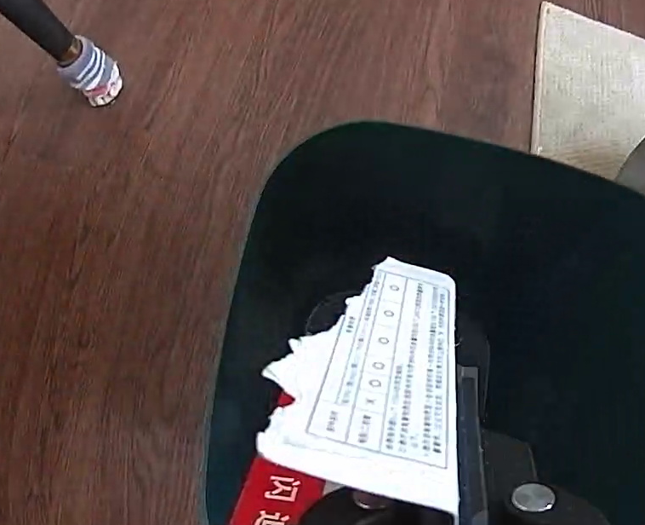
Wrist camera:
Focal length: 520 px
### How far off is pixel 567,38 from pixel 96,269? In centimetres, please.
Approximately 63.0 centimetres.

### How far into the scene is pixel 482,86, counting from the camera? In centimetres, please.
Approximately 56.5 centimetres.

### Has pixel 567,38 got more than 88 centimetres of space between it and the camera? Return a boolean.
False

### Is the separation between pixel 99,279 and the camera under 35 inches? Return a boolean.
True

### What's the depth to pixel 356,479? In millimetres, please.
Approximately 73 millimetres.

